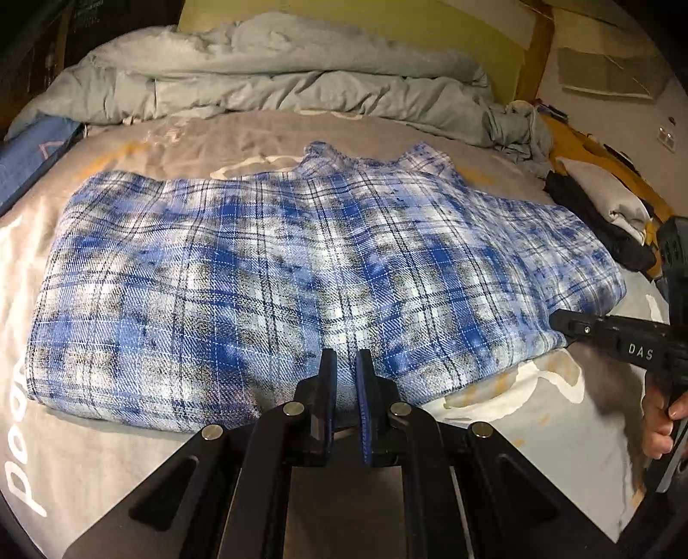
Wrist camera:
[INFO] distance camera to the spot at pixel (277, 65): 0.398 m
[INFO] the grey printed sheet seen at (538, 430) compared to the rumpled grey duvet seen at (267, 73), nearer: the grey printed sheet
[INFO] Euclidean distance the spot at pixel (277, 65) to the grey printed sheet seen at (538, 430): 0.673 m
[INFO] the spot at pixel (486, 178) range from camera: 0.392 m
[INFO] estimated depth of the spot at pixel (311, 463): 0.063 m
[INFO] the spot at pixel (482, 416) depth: 0.106 m
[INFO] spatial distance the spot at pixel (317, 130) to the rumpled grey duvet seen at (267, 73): 0.221 m
